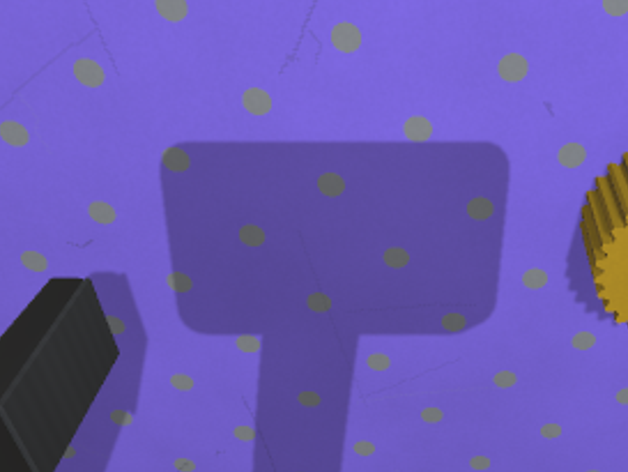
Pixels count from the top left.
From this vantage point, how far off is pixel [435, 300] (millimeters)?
About 140 millimeters from the camera.
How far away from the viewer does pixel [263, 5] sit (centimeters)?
Maybe 11.4 centimeters.
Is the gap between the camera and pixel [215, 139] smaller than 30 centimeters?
Yes
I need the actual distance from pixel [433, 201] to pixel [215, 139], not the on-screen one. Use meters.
0.040 meters
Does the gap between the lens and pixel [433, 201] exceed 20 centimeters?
No
